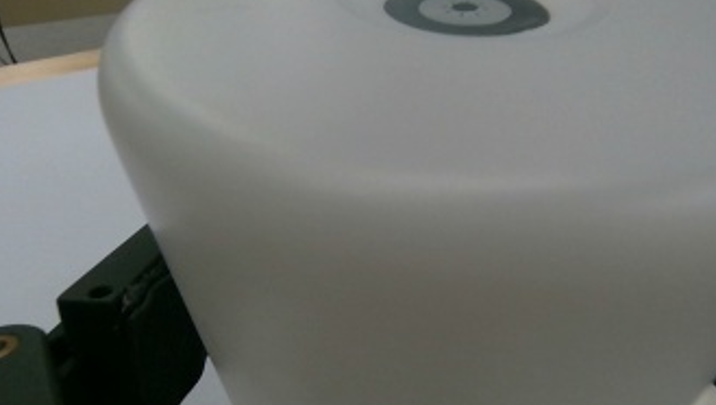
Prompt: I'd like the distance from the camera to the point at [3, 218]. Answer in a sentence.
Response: The point at [3, 218] is at a depth of 23.2 centimeters.

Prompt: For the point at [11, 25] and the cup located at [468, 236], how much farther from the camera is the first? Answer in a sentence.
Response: The difference in camera distance, the point at [11, 25] minus the cup located at [468, 236], is 128.0 centimeters.

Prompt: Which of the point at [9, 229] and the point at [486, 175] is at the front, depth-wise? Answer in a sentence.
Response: Comparing how far the point at [9, 229] and the point at [486, 175] are from the camera, the nearer is the point at [486, 175].

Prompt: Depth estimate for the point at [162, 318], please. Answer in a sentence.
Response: In this image, the depth of the point at [162, 318] is roughly 7.6 centimeters.

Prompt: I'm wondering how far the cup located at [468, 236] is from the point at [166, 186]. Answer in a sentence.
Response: The point at [166, 186] and the cup located at [468, 236] sit about 3.2 centimeters from each other.

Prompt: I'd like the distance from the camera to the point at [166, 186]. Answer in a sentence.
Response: Judging by eye, the point at [166, 186] is 5.1 centimeters from the camera.

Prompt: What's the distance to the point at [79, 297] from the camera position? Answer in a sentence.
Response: The estimated depth of the point at [79, 297] from the camera is 7.0 centimeters.

